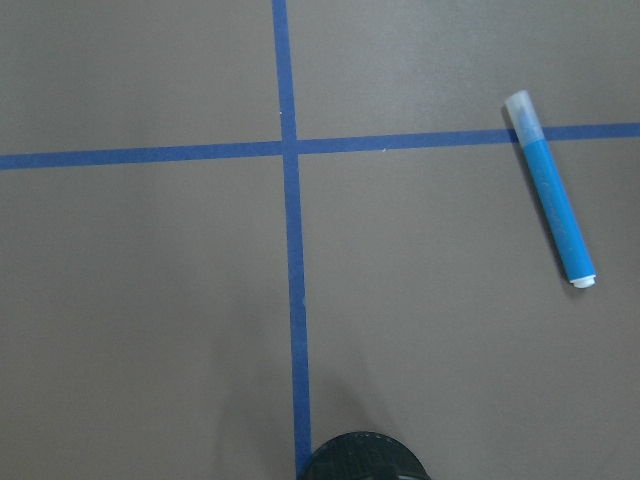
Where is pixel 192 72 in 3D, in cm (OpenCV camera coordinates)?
(-8.8, -11.7, 31.9)

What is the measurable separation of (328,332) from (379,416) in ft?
0.192

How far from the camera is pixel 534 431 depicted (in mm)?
281

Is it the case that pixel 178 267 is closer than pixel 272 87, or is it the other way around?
pixel 178 267

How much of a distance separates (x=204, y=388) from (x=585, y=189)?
0.278 meters

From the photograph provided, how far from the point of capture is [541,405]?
284 mm

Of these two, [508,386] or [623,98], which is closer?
[508,386]

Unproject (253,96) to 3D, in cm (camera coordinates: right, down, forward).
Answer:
(-4.5, -9.9, 31.7)

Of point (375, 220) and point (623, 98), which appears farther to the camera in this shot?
point (623, 98)

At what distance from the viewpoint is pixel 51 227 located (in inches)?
11.70

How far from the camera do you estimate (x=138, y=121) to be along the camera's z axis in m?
0.312

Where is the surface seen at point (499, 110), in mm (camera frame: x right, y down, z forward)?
(123, -90, 319)

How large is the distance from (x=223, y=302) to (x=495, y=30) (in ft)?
0.877

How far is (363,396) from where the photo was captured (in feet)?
0.926

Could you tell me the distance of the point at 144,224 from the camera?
299mm

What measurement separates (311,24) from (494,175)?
0.165 m

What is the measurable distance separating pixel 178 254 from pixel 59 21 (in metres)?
0.190

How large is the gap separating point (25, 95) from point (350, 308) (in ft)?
0.858

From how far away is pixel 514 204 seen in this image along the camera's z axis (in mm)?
307

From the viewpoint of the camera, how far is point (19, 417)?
275 mm

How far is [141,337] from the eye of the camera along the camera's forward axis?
0.285 meters
